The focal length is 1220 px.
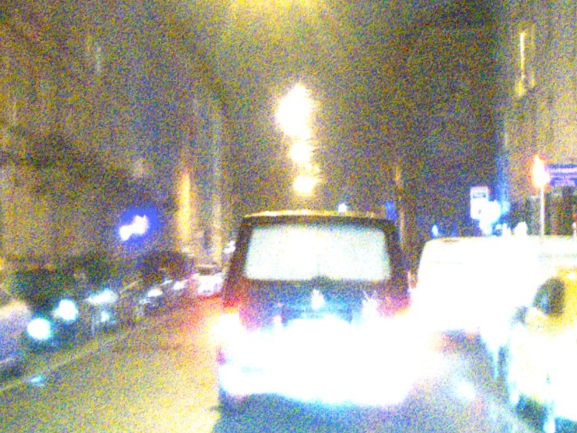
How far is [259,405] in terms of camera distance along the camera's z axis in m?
10.8

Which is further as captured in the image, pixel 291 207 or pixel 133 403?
pixel 133 403

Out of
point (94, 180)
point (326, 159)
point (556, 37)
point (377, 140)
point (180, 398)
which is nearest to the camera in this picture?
point (326, 159)

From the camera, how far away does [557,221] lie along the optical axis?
1890 centimetres

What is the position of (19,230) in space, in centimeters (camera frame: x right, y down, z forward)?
(-831, 41, 3805)

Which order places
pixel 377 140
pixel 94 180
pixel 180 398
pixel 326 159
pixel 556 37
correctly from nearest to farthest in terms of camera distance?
pixel 326 159, pixel 180 398, pixel 556 37, pixel 94 180, pixel 377 140

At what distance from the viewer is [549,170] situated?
61.9ft

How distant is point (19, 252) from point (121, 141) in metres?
20.1

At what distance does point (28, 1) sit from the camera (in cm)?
3907

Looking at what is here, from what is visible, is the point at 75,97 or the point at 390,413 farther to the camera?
the point at 75,97

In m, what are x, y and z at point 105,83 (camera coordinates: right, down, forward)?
(-7.88, -5.45, 53.26)

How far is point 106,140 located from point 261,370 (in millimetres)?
44007

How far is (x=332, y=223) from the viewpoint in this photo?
11070 millimetres

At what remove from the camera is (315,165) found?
1101 cm

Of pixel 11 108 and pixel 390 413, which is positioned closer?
pixel 390 413

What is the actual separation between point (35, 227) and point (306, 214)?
30.3 m

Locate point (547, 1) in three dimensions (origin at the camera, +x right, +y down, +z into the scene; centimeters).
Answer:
(809, -639, 3797)

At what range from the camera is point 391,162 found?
53.1m

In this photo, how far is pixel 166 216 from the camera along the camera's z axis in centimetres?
7171

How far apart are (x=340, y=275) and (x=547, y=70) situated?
28.6m

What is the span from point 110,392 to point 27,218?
2463cm

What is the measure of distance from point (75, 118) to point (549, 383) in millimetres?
37918

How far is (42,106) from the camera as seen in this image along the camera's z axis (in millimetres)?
40713
